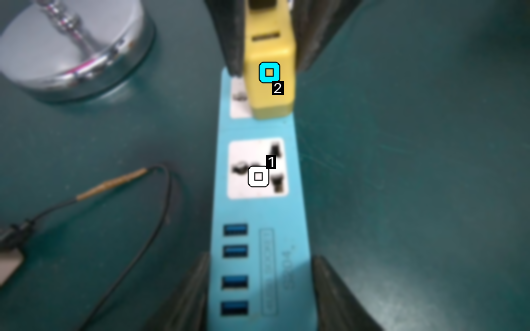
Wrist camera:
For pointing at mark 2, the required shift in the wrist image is up.
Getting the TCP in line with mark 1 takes 0.1 inches left and 1.6 inches up.
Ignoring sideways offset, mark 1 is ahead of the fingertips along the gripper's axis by 0.6 inches.
